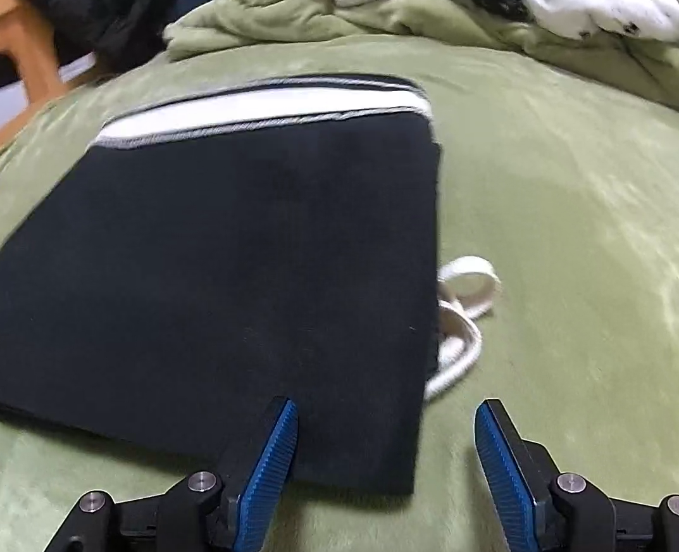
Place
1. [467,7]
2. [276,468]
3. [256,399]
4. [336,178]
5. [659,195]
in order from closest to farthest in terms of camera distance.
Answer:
[276,468] < [256,399] < [336,178] < [659,195] < [467,7]

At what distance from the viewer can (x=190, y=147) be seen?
23.4cm

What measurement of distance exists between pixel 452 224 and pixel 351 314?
12.4cm

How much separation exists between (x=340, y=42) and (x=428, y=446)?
68.7 cm

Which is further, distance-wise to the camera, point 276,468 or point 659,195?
point 659,195

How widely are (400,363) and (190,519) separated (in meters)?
0.082

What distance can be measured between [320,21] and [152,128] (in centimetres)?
53.8

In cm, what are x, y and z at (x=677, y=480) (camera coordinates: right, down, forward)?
(14.2, 8.5, 10.1)

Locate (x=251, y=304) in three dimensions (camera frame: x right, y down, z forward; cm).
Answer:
(-3.4, 1.0, 14.7)

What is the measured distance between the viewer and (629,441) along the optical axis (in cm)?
12.0

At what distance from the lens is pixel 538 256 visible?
0.670ft

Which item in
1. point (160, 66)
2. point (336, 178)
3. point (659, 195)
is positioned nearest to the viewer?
point (336, 178)

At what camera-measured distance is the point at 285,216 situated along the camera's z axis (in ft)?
0.564

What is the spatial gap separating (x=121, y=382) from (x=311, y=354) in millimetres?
83

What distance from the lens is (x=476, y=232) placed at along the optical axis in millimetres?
223

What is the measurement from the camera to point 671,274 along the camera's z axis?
18.3 cm

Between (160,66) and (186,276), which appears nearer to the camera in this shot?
(186,276)

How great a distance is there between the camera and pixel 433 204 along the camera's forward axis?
0.533 ft

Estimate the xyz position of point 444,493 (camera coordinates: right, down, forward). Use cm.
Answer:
(3.7, 7.9, 12.2)

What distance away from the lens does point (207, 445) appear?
12.1 cm

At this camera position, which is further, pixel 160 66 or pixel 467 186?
pixel 160 66

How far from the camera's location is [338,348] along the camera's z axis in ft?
0.423

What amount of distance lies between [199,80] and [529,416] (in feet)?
2.109
